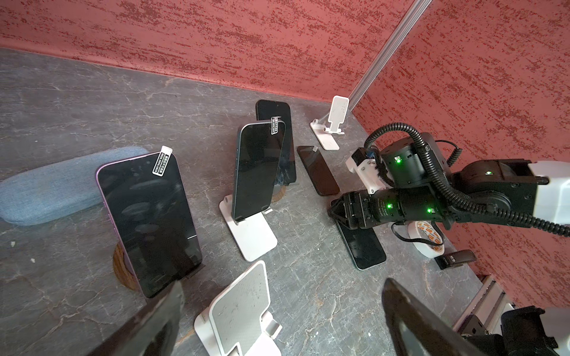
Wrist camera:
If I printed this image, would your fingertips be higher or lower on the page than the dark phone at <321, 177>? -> The fingertips are lower in the image.
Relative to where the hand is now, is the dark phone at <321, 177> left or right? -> Looks like right.
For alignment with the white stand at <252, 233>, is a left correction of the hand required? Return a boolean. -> true
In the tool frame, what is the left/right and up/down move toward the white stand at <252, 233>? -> You'd move 4.9cm left and 14.8cm down.
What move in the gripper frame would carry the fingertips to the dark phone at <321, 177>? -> It's 10.5cm right, 14.5cm down and 39.7cm forward.
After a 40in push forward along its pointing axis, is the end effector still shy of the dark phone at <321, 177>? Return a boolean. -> false
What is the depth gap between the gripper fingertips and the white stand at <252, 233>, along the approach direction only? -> I'd say 20.7cm.
